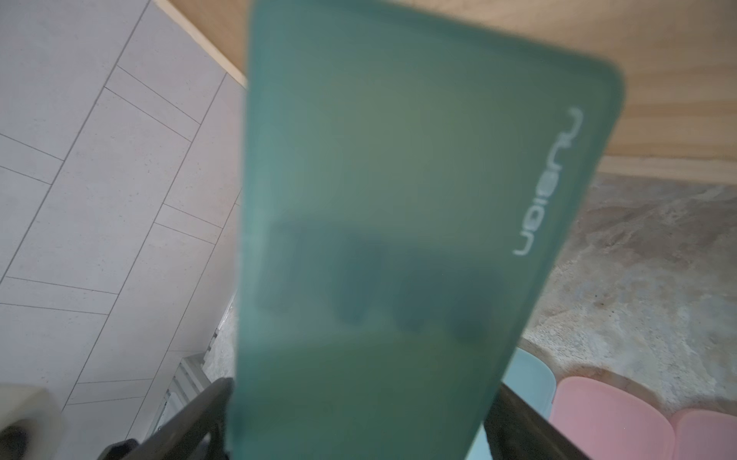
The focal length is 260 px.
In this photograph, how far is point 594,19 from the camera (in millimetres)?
128

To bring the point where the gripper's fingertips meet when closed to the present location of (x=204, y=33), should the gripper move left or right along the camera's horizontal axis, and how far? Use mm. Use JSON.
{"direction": "left", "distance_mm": 88}

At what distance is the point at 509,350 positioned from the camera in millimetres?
78

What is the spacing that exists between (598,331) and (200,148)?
673 mm

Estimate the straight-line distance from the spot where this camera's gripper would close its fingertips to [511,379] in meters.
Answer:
0.258

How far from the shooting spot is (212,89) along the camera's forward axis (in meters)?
0.519

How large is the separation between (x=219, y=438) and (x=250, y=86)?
95mm

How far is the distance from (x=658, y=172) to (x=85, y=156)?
0.636 meters

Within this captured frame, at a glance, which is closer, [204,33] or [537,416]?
[537,416]

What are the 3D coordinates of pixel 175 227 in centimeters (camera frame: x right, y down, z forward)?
(-36.9, -3.1, 52.5)

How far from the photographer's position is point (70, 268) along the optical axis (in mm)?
425

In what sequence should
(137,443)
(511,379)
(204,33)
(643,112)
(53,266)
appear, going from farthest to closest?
(53,266) → (511,379) → (137,443) → (204,33) → (643,112)

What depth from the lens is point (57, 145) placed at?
38.3 cm

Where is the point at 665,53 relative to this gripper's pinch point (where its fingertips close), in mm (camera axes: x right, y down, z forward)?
(130, -126, 15)

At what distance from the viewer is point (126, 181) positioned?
451 mm

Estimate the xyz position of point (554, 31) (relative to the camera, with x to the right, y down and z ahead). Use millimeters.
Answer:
(106, -106, 138)

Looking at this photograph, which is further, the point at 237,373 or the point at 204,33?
the point at 204,33

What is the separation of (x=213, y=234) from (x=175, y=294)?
139mm

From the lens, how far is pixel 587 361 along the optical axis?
25.0 centimetres

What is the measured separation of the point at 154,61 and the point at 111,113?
0.358 ft

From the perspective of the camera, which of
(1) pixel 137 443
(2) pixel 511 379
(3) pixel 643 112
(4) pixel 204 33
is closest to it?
(3) pixel 643 112

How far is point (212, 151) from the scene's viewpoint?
1.789 ft

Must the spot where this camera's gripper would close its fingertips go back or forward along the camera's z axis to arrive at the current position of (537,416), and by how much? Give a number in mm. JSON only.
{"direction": "back", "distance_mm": 21}

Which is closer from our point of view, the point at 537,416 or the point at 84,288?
the point at 537,416

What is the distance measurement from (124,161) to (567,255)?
663 mm

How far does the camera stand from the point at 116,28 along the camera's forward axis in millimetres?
399

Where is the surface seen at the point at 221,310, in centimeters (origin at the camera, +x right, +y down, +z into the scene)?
(-33.9, 15.4, 64.7)
